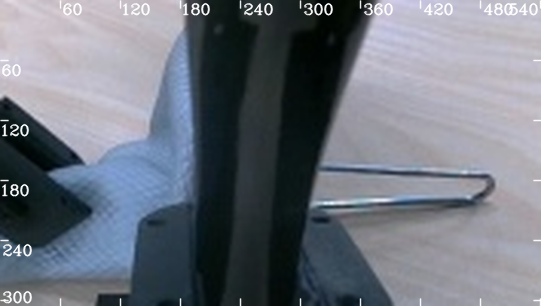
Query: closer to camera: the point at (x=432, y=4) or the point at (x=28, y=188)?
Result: the point at (x=28, y=188)
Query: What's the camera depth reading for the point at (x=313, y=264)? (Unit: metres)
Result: approximately 0.086m
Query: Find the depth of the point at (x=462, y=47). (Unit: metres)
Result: approximately 0.263m
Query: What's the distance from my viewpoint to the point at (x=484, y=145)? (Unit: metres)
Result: approximately 0.230m
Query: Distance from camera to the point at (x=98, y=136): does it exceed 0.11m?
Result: yes
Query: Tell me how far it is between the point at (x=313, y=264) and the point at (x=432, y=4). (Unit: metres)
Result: approximately 0.215m
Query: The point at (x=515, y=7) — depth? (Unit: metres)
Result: approximately 0.274m
